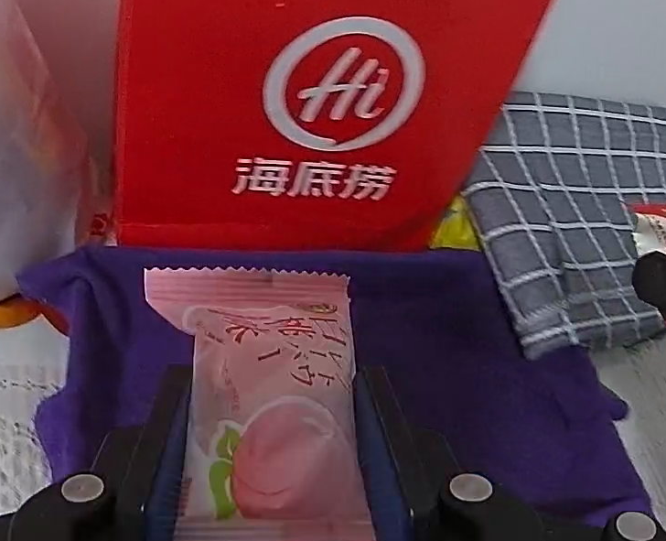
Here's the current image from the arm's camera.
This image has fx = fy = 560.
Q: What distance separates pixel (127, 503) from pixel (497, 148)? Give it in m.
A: 0.431 metres
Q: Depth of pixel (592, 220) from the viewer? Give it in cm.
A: 45.2 centimetres
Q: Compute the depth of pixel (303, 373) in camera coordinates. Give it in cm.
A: 11.8 centimetres
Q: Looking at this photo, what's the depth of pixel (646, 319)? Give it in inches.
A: 16.1 inches
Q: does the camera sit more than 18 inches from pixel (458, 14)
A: nope
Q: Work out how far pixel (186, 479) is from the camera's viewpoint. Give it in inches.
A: 4.1 inches
